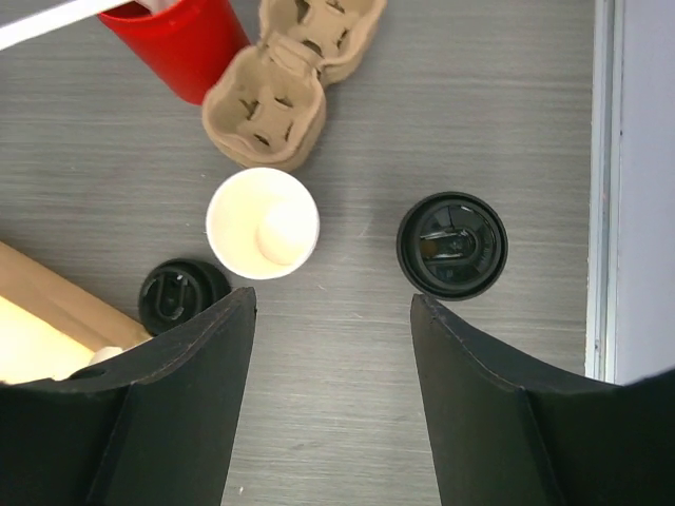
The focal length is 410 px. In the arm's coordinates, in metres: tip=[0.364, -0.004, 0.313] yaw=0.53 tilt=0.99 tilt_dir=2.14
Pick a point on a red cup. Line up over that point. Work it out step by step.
Red cup: pixel (188, 42)
Where the gripper would land: (352, 299)
Gap right in the picture: about -0.142 m
Gap up in the picture: about 0.221 m
Picture right, in the arm's axes = (cos(yaw), sin(yaw)) = (cos(0.53), sin(0.53)) = (0.863, 0.506)
Picture up, in the arm's axes = (-sin(yaw), cos(yaw)) = (-0.506, 0.863)
Move = gap right * picture right + gap up * picture up = -0.142 * (0.863, 0.506) + 0.221 * (-0.506, 0.863) = (-0.234, 0.119) m
Target = tip + move = (0.364, -0.004) + (-0.234, 0.119) = (0.130, 0.115) m
Distance to move = sqrt((-0.234)^2 + 0.119^2) = 0.263 m
Already lined up (within 0.02 m)? 0.263 >= 0.02, so no
